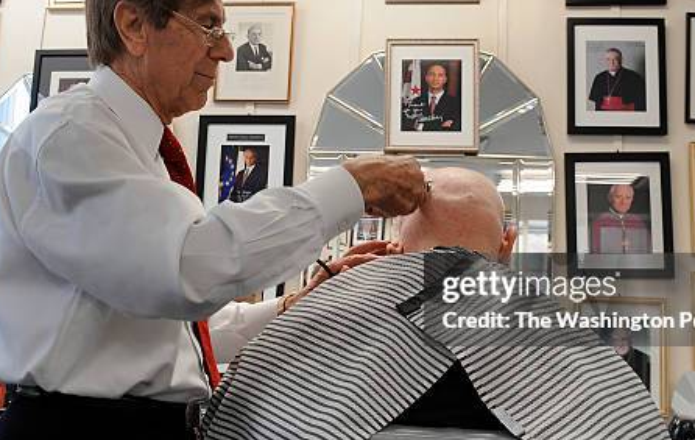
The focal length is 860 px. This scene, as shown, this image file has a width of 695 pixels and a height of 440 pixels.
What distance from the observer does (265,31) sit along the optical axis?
3.58m

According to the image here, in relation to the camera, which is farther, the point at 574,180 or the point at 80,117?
the point at 574,180

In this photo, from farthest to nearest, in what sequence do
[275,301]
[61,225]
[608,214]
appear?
[608,214] → [275,301] → [61,225]

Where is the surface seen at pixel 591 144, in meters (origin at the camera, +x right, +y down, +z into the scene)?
(0.96, -0.30, 3.39)

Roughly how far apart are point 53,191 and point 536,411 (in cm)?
69

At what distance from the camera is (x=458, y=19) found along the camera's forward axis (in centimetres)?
352

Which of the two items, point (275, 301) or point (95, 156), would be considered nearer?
point (95, 156)

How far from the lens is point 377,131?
341 centimetres

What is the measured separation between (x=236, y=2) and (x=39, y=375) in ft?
9.11

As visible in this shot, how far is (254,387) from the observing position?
1.23 metres

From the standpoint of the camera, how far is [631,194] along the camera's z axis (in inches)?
131

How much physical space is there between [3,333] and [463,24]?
2.72m

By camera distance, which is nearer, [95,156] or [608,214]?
[95,156]

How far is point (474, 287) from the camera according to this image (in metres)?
1.32

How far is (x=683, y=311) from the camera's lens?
10.9 ft

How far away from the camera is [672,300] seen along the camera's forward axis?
10.8ft

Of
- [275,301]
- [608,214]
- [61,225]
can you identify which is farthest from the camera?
[608,214]

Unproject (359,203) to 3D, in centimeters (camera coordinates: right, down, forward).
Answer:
(2, -2, 120)

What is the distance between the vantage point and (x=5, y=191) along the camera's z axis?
117cm

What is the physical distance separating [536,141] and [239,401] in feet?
7.77

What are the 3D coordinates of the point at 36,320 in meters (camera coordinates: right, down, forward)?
(-0.41, 0.13, 1.13)

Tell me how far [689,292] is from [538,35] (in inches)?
46.2

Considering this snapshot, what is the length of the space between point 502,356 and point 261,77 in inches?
100
